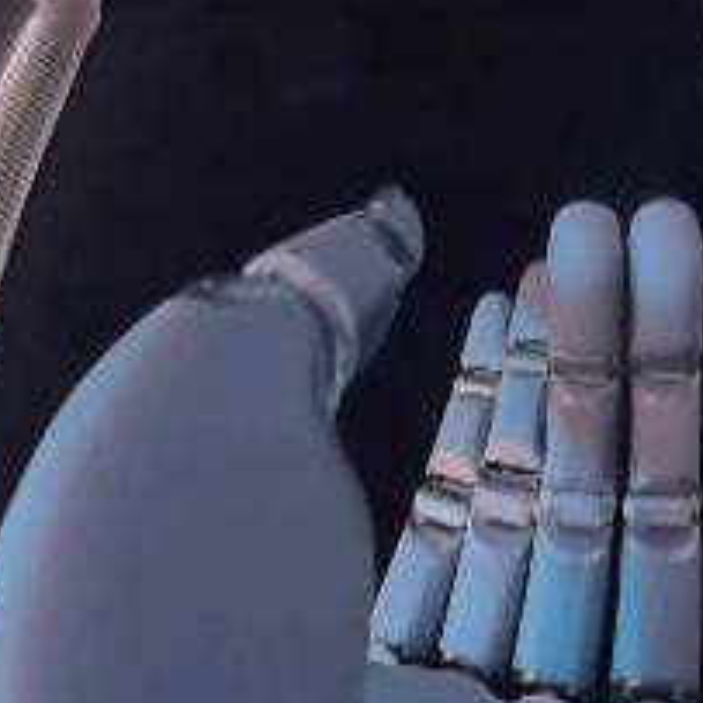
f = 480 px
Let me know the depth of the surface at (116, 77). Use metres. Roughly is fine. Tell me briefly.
In camera coordinates, the surface at (116, 77) has a depth of 1.26 metres.

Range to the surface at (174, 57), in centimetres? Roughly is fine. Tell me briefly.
In this image, the depth of the surface at (174, 57) is roughly 116 centimetres.

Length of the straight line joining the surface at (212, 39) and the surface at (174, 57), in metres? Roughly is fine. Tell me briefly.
Straight-line distance, the surface at (212, 39) to the surface at (174, 57): 0.13 metres.

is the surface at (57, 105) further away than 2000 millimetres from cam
nope

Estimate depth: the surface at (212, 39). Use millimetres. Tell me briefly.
The surface at (212, 39) appears at a camera distance of 1109 millimetres.

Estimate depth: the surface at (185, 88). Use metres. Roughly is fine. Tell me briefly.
Looking through the camera, the surface at (185, 88) is about 1.10 metres away.

